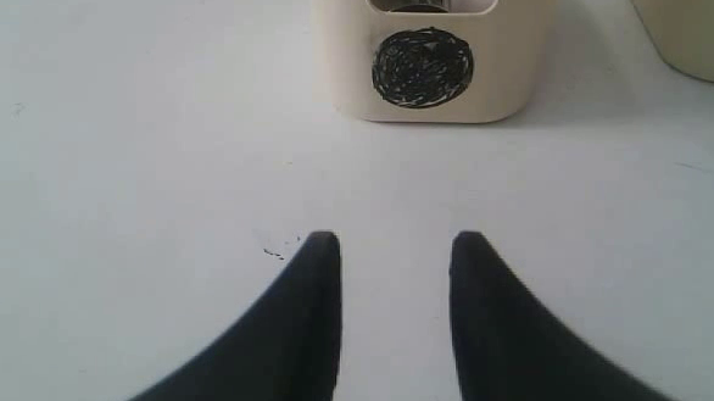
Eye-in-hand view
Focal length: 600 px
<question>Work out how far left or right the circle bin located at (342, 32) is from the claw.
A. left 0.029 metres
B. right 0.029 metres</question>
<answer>A. left 0.029 metres</answer>
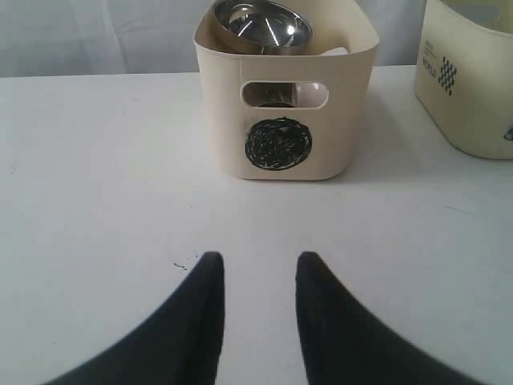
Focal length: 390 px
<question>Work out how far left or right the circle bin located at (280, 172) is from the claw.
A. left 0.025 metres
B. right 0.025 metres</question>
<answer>B. right 0.025 metres</answer>
